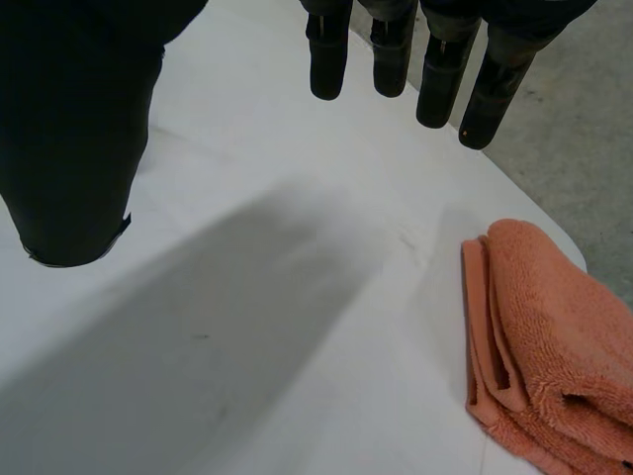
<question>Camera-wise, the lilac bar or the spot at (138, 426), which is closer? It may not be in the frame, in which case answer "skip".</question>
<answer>skip</answer>
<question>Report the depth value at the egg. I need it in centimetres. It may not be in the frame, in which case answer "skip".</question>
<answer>skip</answer>
<question>Which is at a greater distance from the camera, the spot at (183, 276) or the spot at (475, 356)?</question>
<answer>My answer is the spot at (475, 356).</answer>
